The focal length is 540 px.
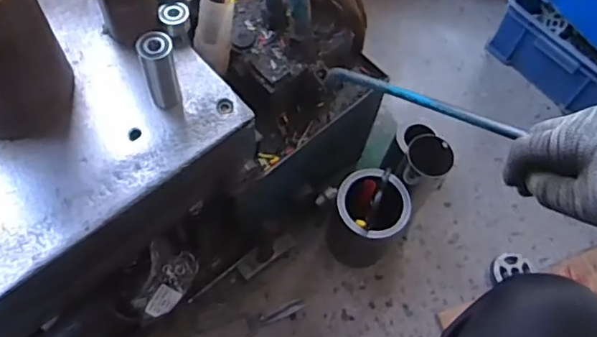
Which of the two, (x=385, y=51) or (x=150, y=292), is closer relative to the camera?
(x=150, y=292)

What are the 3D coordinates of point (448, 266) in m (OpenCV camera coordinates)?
(0.285, 0.187, 1.034)

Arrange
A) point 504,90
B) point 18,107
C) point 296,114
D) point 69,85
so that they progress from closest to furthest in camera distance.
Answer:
point 18,107, point 69,85, point 296,114, point 504,90

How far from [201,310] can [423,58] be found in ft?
2.44

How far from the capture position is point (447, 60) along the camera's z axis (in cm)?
124.9

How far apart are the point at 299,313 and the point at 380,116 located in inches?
18.26

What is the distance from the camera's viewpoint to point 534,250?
105.2 centimetres

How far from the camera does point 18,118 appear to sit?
0.56 meters

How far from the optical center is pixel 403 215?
34.75 inches

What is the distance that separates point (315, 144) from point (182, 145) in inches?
14.02

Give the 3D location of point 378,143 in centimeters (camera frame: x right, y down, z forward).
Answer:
(16.6, -5.2, 113.3)

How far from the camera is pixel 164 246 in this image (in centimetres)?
88.8

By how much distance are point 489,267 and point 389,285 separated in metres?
0.19

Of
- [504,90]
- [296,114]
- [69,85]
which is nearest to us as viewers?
[69,85]

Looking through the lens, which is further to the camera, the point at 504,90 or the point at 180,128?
the point at 504,90

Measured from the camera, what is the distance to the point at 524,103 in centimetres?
121.3

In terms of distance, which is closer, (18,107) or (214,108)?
(18,107)

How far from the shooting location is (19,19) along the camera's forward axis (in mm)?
477

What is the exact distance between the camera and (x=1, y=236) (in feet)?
1.77

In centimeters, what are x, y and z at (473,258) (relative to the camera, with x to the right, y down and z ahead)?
(33.4, 17.1, 103.9)

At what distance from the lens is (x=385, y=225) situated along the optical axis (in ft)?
2.85

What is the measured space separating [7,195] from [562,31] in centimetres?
108.7

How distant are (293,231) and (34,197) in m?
0.53
